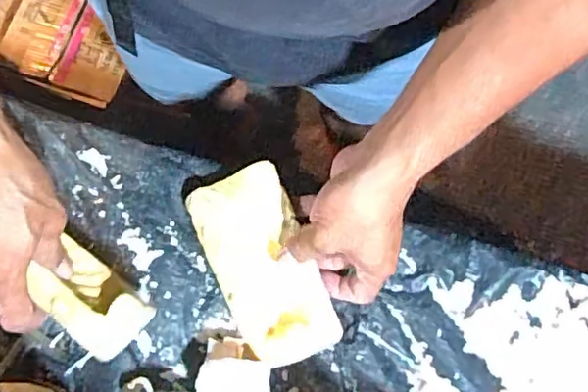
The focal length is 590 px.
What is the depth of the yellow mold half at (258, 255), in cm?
50.6
